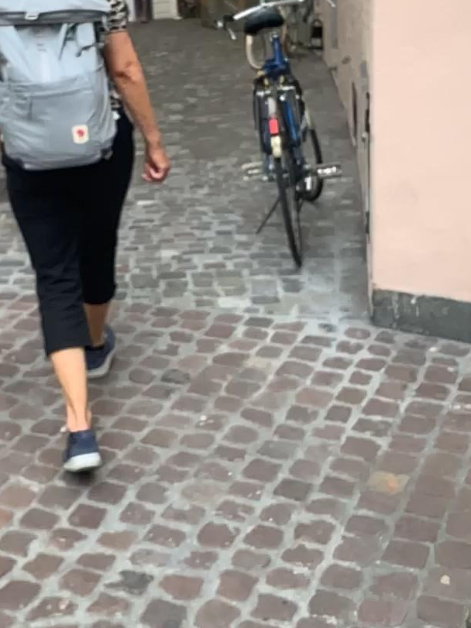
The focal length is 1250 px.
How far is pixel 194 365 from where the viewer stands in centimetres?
385

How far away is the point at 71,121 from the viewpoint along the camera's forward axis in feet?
9.73

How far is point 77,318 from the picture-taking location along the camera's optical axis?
3.24 meters

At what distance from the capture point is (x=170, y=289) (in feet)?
14.6

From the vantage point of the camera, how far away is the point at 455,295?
400 cm

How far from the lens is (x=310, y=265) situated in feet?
15.2

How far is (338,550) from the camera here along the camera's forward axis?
2.95 m

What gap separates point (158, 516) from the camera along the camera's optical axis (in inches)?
121

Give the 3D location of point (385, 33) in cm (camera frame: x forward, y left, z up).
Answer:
(378, -46, 85)

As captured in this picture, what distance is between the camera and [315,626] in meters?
2.70

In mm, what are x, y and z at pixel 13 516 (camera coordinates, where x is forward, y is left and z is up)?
(3060, 542, -492)
